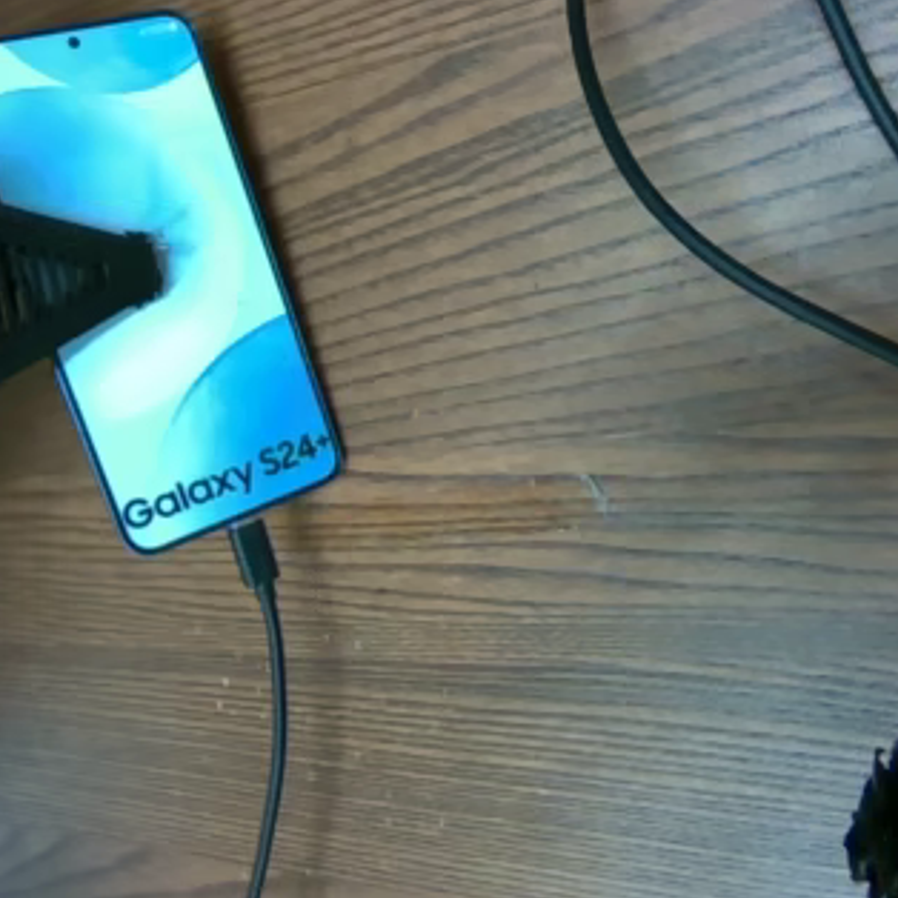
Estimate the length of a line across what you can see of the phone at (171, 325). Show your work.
Actual size ~ 15.9 cm
Opposite edges: (59, 29), (244, 515)
Apparent size = sqrt((244 - 59)**2 + (515 - 29)**2) = 520 px
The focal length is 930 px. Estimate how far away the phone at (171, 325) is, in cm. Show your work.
Distance = focal length * actual size / apparent size = 930 * 15.9 / 520 = 28.4 cm
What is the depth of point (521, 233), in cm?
27.9
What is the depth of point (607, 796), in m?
0.299
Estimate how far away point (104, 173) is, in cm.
28.2
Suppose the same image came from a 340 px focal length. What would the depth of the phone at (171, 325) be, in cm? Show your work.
Distance = focal length * actual size / apparent size = 340 * 15.9 / 520 = 10.4 cm
